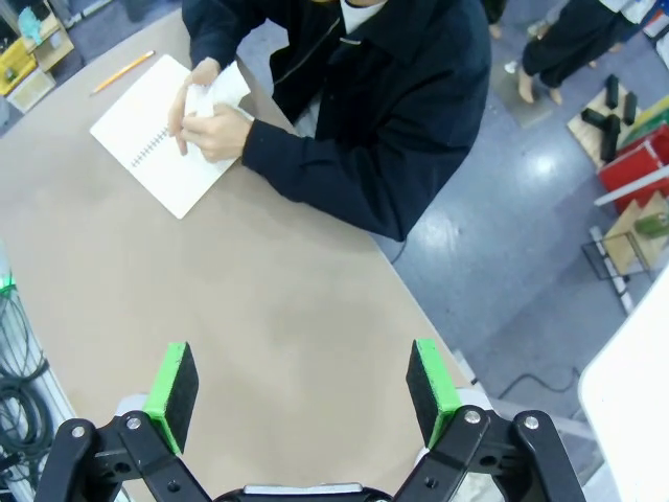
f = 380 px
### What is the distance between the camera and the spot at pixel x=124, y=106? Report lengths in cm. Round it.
Around 60 cm

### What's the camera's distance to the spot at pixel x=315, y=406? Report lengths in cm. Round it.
Around 55 cm

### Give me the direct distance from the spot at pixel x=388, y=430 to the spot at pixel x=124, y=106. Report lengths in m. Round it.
Around 0.74 m

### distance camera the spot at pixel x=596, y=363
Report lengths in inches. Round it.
Around 24 in

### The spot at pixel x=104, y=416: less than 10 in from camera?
No

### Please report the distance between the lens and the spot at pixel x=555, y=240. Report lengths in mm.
Around 1614 mm

